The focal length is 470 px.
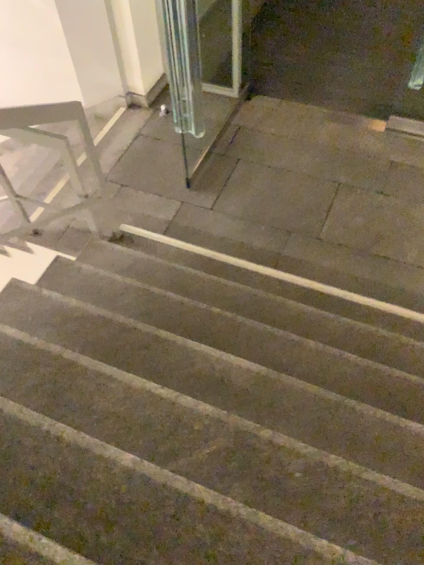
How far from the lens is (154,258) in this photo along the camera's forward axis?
2.84m

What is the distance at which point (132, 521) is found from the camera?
1.31 meters

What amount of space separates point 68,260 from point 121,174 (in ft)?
4.03

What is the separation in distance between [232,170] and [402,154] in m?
1.32

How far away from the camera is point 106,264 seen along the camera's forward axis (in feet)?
8.77

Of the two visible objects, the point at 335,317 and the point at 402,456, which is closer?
the point at 402,456

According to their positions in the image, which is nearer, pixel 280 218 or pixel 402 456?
pixel 402 456

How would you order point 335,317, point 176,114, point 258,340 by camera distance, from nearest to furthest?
point 258,340 → point 335,317 → point 176,114

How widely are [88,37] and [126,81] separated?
42cm

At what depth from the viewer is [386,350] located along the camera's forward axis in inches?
91.0

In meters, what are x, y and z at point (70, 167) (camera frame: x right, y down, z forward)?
(-0.74, -0.58, 2.50)

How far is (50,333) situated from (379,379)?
1.45 metres

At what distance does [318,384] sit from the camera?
2008 millimetres

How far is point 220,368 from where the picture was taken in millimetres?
1961

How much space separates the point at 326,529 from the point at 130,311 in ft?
4.15

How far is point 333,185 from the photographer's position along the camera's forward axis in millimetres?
3463

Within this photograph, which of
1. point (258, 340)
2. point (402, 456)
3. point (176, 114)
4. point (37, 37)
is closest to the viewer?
point (402, 456)

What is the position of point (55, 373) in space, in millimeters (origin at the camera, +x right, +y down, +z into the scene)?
(-585, 361, 1771)

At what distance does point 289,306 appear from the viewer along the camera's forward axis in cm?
255

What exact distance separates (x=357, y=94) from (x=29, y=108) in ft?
10.1

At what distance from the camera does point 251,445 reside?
158cm

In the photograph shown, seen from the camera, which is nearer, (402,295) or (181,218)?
(402,295)

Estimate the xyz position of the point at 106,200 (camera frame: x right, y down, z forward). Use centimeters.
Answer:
(-75, -54, 335)
